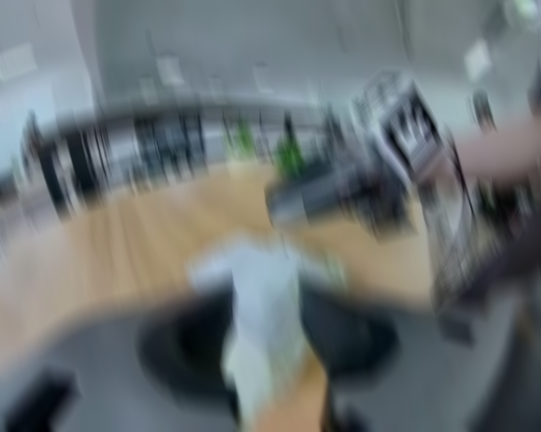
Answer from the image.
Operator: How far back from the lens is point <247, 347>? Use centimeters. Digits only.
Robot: 10.3
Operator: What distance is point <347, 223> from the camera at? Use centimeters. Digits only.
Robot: 34.6
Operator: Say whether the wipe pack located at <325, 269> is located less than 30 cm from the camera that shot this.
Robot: Yes.
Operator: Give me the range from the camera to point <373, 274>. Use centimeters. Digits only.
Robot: 22.8
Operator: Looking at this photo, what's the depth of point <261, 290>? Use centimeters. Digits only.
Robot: 13.6
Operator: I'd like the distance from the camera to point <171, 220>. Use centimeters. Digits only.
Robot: 32.7
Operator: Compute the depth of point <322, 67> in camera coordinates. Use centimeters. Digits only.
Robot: 388.4
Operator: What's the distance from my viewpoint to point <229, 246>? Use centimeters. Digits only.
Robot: 21.1
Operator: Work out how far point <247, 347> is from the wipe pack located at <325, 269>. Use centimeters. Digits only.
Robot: 10.0
